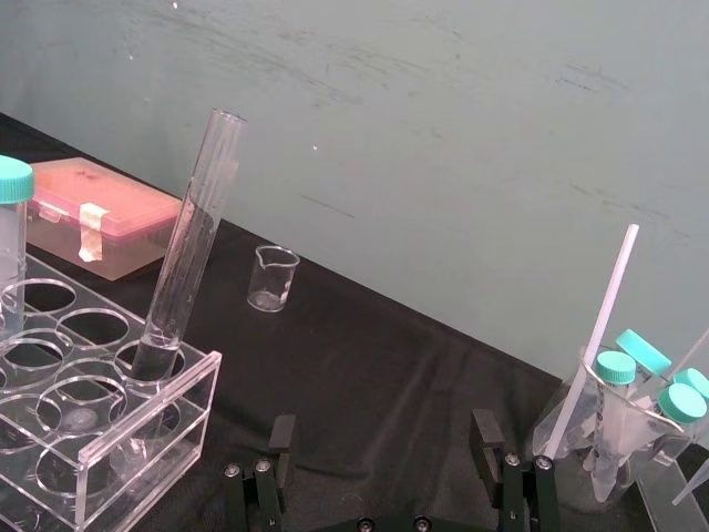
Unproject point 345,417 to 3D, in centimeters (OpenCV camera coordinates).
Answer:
(-1.0, 10.4, 31.3)

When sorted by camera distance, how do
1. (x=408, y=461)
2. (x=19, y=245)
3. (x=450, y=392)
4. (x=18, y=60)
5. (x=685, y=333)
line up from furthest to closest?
(x=18, y=60), (x=685, y=333), (x=450, y=392), (x=408, y=461), (x=19, y=245)

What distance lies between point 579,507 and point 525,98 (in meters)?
0.534

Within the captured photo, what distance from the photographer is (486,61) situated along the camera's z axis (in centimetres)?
62.7

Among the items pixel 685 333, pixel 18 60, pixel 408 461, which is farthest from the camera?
pixel 18 60

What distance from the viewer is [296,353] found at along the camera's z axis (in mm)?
357

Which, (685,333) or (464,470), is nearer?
(464,470)

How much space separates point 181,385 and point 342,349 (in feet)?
0.654

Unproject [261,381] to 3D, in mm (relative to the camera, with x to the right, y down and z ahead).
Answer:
(-70, 79, 316)

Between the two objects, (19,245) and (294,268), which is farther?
(294,268)

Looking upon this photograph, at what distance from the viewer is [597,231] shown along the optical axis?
65.1 cm

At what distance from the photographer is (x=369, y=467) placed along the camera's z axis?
0.281 metres

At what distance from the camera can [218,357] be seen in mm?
214

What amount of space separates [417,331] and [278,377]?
16.8 cm

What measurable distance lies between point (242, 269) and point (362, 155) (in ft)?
1.216

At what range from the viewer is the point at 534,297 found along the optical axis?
0.715 metres

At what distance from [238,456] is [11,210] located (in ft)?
0.577

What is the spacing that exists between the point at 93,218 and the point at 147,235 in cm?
4.5

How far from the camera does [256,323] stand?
374 millimetres

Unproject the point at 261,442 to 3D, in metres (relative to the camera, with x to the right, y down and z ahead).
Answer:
(-0.060, 0.106, 0.270)

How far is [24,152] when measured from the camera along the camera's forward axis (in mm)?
509

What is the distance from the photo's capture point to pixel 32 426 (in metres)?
0.159

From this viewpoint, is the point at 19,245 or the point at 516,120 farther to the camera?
the point at 516,120
